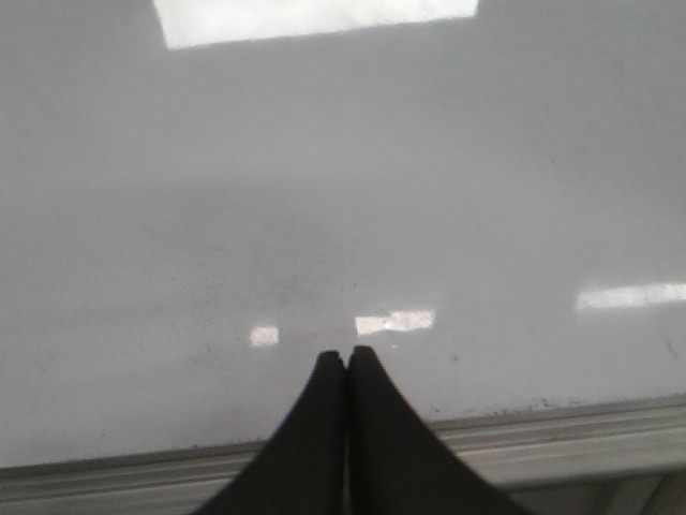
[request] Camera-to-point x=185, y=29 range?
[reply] 15.9 cm
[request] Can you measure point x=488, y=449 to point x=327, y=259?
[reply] 7.0 cm
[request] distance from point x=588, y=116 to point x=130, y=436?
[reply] 16.6 cm
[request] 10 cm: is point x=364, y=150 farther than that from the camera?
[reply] yes
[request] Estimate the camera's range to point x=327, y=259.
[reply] 15.7 cm
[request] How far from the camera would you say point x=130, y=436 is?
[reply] 15.1 cm
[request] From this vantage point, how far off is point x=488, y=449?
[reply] 14.8 cm
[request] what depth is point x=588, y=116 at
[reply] 16.3 cm
